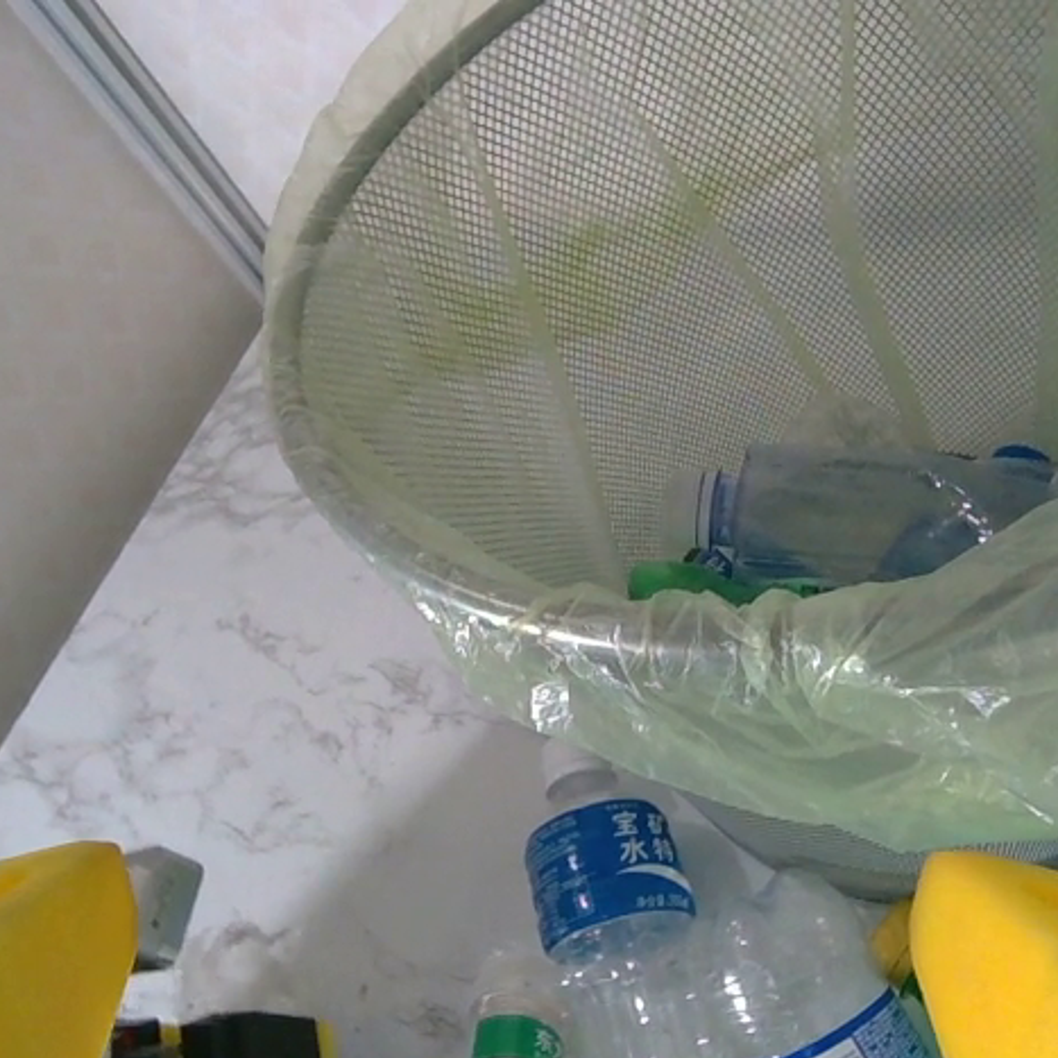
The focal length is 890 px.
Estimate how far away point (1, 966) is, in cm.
7.2
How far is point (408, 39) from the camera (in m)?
0.273
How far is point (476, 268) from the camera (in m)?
0.303
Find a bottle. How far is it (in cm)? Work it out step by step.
Location: (814, 1013)
Opposite edges: (738, 1045), (878, 969)
Size in pixels = √((878 - 738)² + (1045 - 969)²) = 159 px
Real size ≈ 5.2 cm
Depth = focal length · real size / size in pixels = 890 · 5.2 / 159 = 29.1 cm
